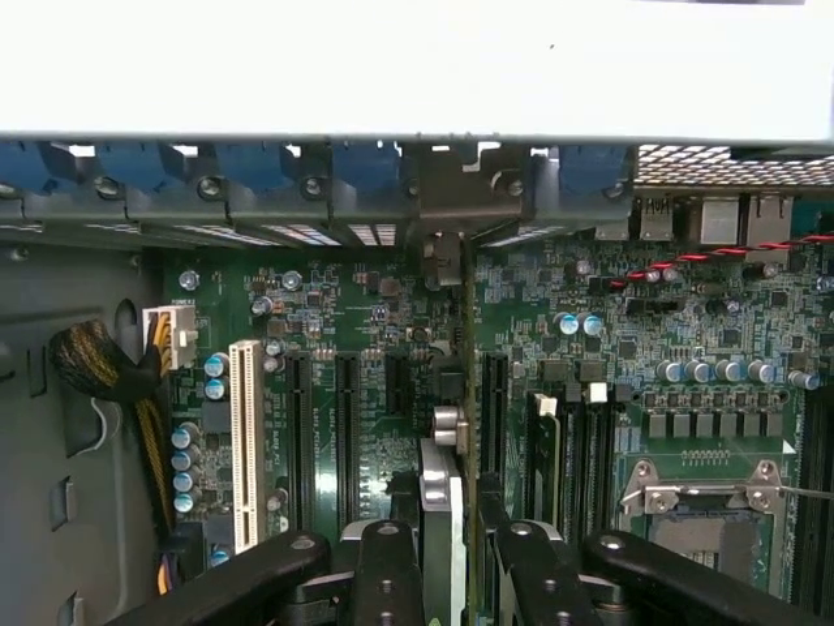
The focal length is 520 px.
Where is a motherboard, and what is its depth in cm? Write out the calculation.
Pixel: (679, 368)
Edges: (171, 397), (801, 422)
Apparent span = sqrt((801 - 171)^2 + (422 - 397)^2) = 630 px
Actual span: about 27.6 cm
Distance = focal length * actual span / apparent span = 520 * 27.6 / 630 = 22.8 cm
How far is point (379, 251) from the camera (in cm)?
21.4
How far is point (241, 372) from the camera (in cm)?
20.3
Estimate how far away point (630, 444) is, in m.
0.224
